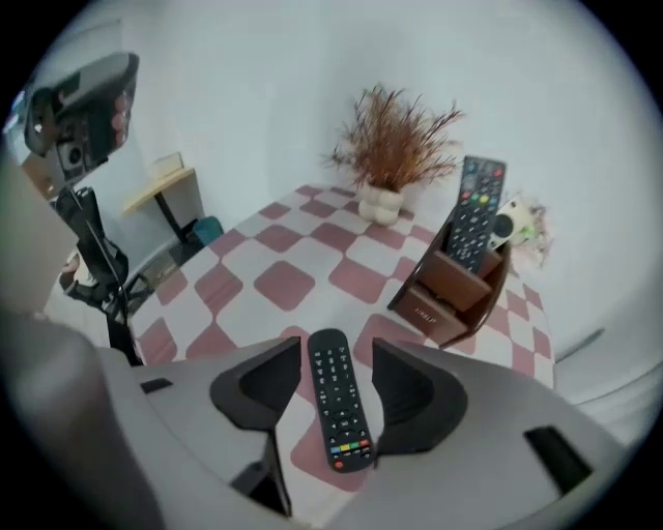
- Figure out whether pixel 380,356 or pixel 371,363 is nearer the camera.
= pixel 380,356
- Who's closer to the camera, pixel 342,353 or pixel 378,242?
= pixel 342,353
- How far is pixel 231,160 away from pixel 380,356? Answer in mm. Leave out the unit.
= 934
- checking depth order, pixel 320,214 or pixel 231,160 nearer the camera?
= pixel 320,214
- Estimate the camera's range to pixel 298,254. Answer in mm. Leave out the unit.
= 279
